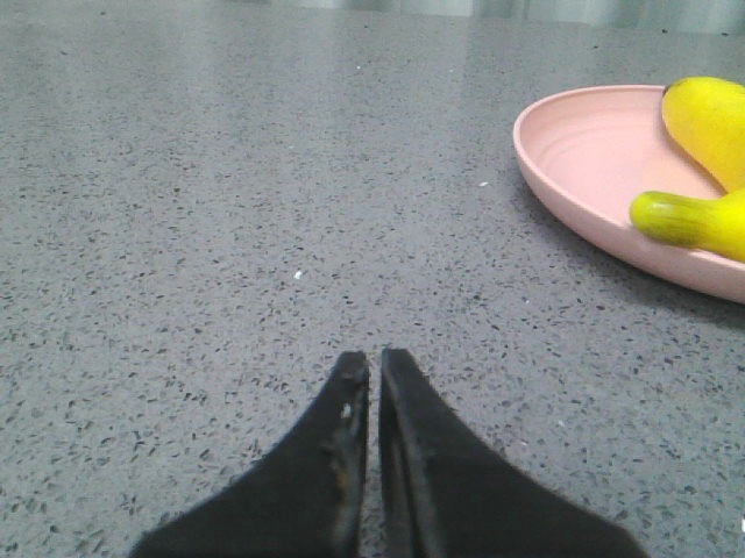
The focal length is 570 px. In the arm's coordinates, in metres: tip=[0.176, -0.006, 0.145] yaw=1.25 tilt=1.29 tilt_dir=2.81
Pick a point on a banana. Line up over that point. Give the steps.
Banana: pixel (699, 222)
Spot straight below the gripper: (352, 525)
Offset right in the image ~ 0.107 m
Offset up in the image ~ 0.086 m
Image right, in the arm's axes = (cos(yaw), sin(yaw)) = (cos(1.25), sin(1.25)) = (0.315, 0.949)
Image up, in the arm's axes = (-sin(yaw), cos(yaw)) = (-0.949, 0.315)
Move = offset right * image right + offset up * image up = 0.107 * (0.315, 0.949) + 0.086 * (-0.949, 0.315) = (-0.048, 0.129) m
New position = tip + move = (0.176, -0.006) + (-0.048, 0.129) = (0.128, 0.123) m
Distance to move = sqrt((-0.048)**2 + 0.129**2) = 0.138 m
Lined up before moving (within 0.02 m)? 0.138 >= 0.02, so no
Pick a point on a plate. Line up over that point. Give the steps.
Plate: pixel (582, 152)
Spot straight below the gripper: (352, 525)
Offset right in the image ~ 0.117 m
Offset up in the image ~ 0.210 m
Image right, in the arm's axes = (cos(yaw), sin(yaw)) = (cos(1.25), sin(1.25)) = (0.315, 0.949)
Image up, in the arm's axes = (-sin(yaw), cos(yaw)) = (-0.949, 0.315)
Move = offset right * image right + offset up * image up = 0.117 * (0.315, 0.949) + 0.210 * (-0.949, 0.315) = (-0.162, 0.177) m
New position = tip + move = (0.176, -0.006) + (-0.162, 0.177) = (0.014, 0.171) m
Distance to move = sqrt((-0.162)**2 + 0.177**2) = 0.240 m
Lined up before moving (within 0.02 m)? 0.240 >= 0.02, so no
